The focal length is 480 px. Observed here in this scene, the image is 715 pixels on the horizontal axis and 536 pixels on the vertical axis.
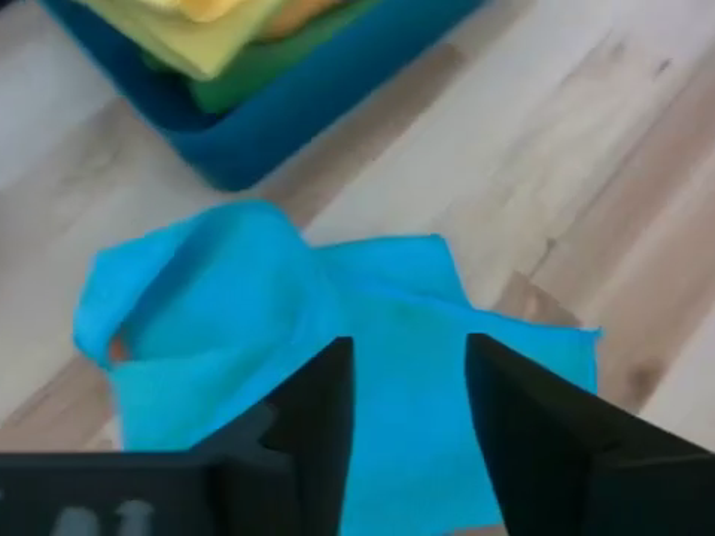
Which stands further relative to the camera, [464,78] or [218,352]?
[464,78]

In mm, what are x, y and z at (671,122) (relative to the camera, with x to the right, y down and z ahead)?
(173, -80, 262)

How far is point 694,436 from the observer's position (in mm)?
212

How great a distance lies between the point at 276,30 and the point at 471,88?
0.358ft

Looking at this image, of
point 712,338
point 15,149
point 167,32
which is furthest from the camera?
point 15,149

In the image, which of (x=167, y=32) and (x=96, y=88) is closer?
(x=167, y=32)

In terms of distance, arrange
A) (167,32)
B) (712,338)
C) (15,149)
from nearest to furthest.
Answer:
(167,32)
(712,338)
(15,149)

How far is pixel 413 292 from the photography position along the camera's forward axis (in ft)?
0.720

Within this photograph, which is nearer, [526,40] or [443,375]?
[443,375]

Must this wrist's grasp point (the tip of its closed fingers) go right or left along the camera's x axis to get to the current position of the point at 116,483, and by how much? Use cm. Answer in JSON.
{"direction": "left", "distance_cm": 2.9}

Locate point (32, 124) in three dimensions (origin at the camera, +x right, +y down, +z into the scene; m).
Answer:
(-0.174, -0.077, 0.259)

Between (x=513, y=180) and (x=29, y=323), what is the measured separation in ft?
0.812

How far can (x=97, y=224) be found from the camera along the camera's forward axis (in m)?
0.242

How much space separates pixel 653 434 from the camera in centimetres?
6.1

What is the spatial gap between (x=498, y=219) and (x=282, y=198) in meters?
0.110

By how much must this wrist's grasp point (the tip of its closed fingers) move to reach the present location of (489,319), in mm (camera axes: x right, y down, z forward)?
(50, 4, 113)

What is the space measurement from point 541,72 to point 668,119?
7.4cm

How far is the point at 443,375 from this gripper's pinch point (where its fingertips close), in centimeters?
10.5

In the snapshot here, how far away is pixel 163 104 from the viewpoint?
245 mm

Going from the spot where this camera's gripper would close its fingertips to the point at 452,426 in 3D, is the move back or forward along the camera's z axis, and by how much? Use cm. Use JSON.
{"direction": "forward", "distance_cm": 9.1}

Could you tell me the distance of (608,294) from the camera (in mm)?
232

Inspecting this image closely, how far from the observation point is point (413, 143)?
257 mm

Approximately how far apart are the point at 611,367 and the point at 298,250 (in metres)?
0.154

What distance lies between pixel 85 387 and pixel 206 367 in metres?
0.062

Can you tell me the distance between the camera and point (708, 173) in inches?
9.95

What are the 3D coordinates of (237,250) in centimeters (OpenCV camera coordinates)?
(-5.2, -0.7, 21.1)

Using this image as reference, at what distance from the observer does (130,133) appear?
0.258 meters
